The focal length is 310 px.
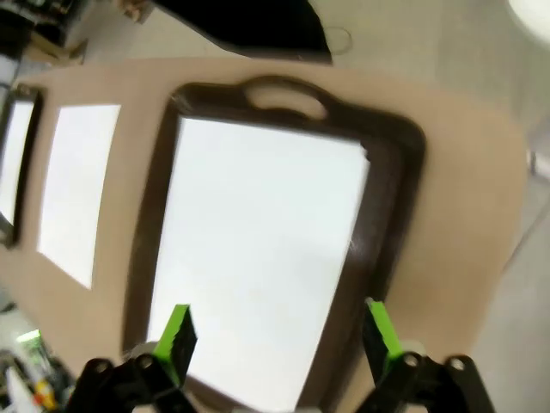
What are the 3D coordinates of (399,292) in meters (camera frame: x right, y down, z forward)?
(0.114, 0.071, 0.269)

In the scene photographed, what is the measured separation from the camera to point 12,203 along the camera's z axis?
563mm

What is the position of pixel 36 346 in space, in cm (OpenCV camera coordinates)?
(-77.0, 41.5, 71.2)

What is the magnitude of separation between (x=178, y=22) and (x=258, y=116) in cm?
161.7

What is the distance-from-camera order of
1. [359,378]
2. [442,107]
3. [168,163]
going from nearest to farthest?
[442,107] → [359,378] → [168,163]

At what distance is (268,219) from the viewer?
31.1 centimetres

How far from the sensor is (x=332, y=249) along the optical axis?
287 millimetres

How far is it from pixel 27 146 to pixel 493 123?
0.805 meters

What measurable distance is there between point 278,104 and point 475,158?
199 millimetres

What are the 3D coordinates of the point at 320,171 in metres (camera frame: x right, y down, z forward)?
(0.041, -0.042, 0.290)

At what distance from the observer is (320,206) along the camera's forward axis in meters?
0.292

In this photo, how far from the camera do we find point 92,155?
0.428m

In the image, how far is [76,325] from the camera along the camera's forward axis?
452 mm

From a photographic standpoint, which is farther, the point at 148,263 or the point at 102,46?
the point at 102,46

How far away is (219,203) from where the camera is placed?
332 millimetres

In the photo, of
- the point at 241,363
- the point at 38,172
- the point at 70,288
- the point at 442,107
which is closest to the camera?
the point at 442,107

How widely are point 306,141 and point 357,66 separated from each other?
1.031 m

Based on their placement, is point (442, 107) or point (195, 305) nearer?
point (442, 107)

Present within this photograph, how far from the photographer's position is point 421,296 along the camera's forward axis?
0.855ft

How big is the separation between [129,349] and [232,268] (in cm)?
20.8

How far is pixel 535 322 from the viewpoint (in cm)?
77.1

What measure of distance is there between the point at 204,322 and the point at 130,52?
1.891 metres

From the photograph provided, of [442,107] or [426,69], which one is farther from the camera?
[426,69]
